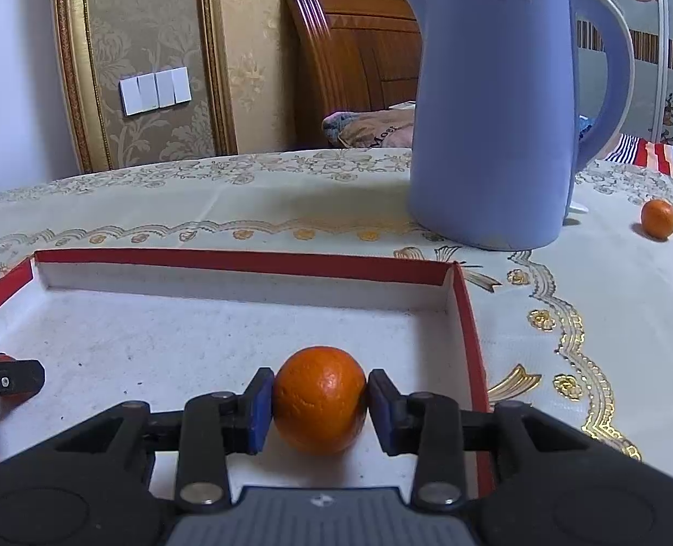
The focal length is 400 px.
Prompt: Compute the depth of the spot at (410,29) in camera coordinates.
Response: 125.2 centimeters.

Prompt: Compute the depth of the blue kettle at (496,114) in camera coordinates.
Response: 27.1 centimeters.

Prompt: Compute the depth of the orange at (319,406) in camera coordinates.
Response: 12.4 centimeters.

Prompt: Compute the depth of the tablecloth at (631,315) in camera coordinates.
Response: 22.8 centimeters.

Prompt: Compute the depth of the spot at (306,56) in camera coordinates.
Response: 102.9 centimeters.

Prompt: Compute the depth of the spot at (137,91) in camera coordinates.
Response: 80.3 centimeters.

